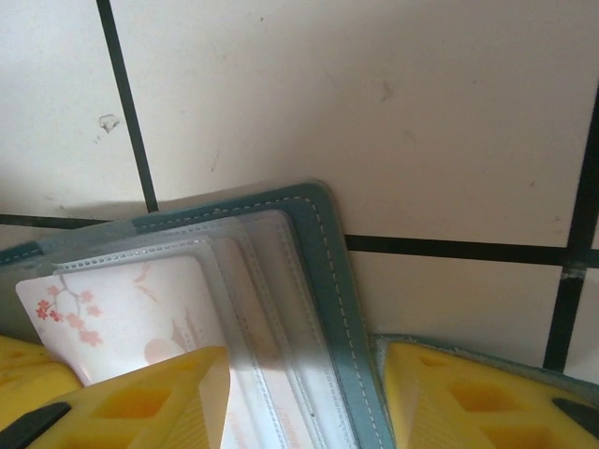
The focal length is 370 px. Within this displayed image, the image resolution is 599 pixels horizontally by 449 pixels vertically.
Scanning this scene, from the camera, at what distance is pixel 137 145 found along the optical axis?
96 millimetres

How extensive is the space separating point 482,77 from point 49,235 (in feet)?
0.440

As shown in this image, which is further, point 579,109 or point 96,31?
point 96,31

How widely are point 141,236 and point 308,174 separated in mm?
49

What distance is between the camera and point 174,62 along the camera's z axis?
3.29 inches

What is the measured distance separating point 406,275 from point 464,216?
0.060 feet

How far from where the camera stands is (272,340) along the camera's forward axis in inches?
3.66

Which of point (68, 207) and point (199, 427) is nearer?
point (199, 427)

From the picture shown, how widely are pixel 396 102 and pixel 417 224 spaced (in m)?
0.025

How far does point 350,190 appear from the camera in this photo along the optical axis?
8.0cm

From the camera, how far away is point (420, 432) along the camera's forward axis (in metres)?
0.068

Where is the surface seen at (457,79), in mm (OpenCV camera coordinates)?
(28, -27, 66)

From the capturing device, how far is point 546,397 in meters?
0.062

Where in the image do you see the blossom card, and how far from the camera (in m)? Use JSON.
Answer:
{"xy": [122, 308], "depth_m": 0.099}

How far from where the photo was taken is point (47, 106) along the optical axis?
10.2cm

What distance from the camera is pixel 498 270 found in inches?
2.99

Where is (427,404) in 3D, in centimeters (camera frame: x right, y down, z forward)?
(2.2, 3.1, 6.4)

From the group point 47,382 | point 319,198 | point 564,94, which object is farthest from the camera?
point 47,382
